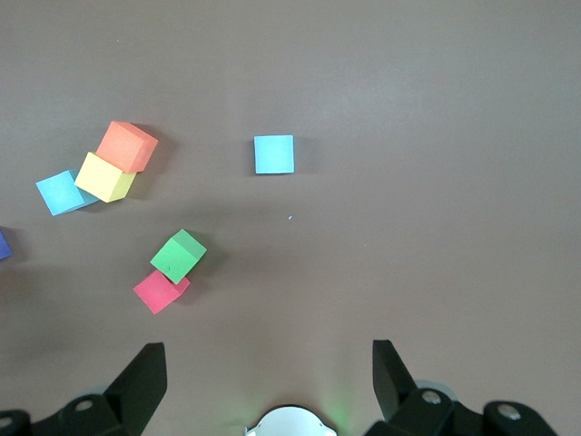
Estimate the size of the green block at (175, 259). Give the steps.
Physical size ≈ 7.9 cm
Opposite edges: (163, 273), (194, 238)
Apparent size = √((194 − 163)² + (273 − 238)²) = 47 px
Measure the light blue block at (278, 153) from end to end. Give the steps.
Physical size ≈ 6.0 cm
Opposite edges: (255, 155), (293, 153)
Apparent size = √((293 − 255)² + (155 − 153)²) = 38 px
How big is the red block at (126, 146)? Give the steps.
Physical size ≈ 7.4 cm
Opposite edges: (116, 166), (137, 127)
Apparent size = √((137 − 116)² + (166 − 127)²) = 44 px
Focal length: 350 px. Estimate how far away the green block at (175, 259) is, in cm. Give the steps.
Distance = focal length × physical size / apparent size = 350 × 7.9 / 47 = 58.8 cm
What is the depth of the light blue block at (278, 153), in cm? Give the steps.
Distance = focal length × physical size / apparent size = 350 × 6.0 / 38 = 55.3 cm
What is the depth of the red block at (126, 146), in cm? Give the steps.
Distance = focal length × physical size / apparent size = 350 × 7.4 / 44 = 58.9 cm
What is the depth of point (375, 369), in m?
0.150
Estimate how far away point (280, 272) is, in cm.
65.7
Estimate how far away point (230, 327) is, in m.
0.682
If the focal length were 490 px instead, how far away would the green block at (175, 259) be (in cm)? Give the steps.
Distance = focal length × physical size / apparent size = 490 × 7.9 / 47 = 82.4 cm
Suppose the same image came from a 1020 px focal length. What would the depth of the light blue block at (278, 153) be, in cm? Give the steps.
Distance = focal length × physical size / apparent size = 1020 × 6.0 / 38 = 161.1 cm
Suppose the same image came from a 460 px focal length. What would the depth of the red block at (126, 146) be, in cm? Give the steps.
Distance = focal length × physical size / apparent size = 460 × 7.4 / 44 = 77.4 cm
